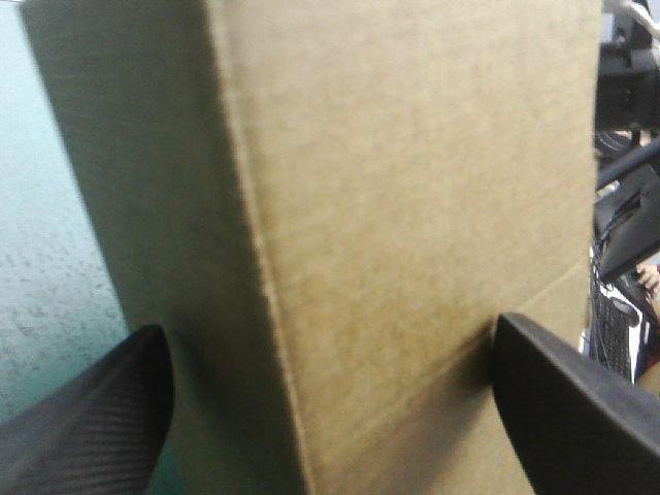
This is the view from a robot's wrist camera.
<question>Which of the two, pixel x=601, y=415 or pixel x=264, y=439, is further from the camera?</question>
<answer>pixel x=264, y=439</answer>
<question>Does pixel x=333, y=132 appear closer to the camera than pixel x=182, y=361 in this picture?</question>
<answer>yes</answer>
<question>Estimate the distance between the camera and pixel x=647, y=447.</question>
<answer>roughly 2.6 inches</answer>
<question>I want to know how far pixel x=182, y=361 is from pixel x=647, y=447.</question>
<answer>roughly 3.8 inches</answer>
<question>Please tell me the depth of pixel x=366, y=381 as seen from the camera.</question>
<answer>roughly 3.8 inches</answer>
<question>depth from camera for pixel x=465, y=318</question>
<answer>roughly 4.5 inches</answer>
